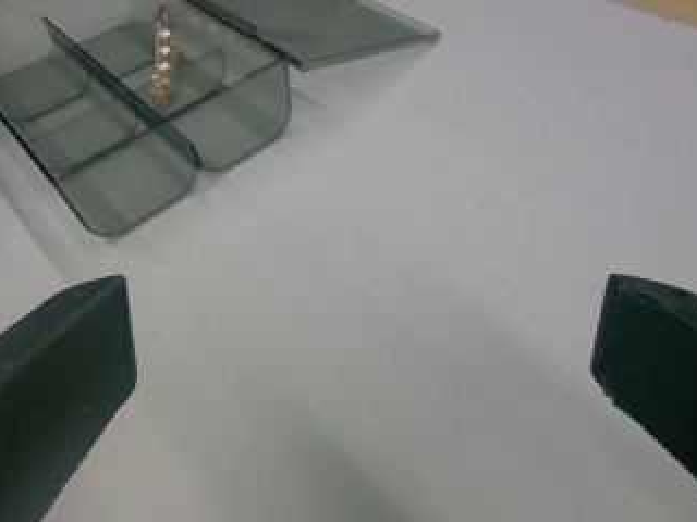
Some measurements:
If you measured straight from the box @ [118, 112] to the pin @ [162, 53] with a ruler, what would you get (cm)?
5.0 centimeters
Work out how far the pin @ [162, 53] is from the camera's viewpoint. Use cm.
29.0 centimeters
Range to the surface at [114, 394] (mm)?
79 millimeters
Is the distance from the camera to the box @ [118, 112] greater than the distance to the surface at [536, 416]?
yes
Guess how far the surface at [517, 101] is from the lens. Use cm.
27.5 centimeters
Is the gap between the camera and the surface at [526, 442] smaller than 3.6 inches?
no
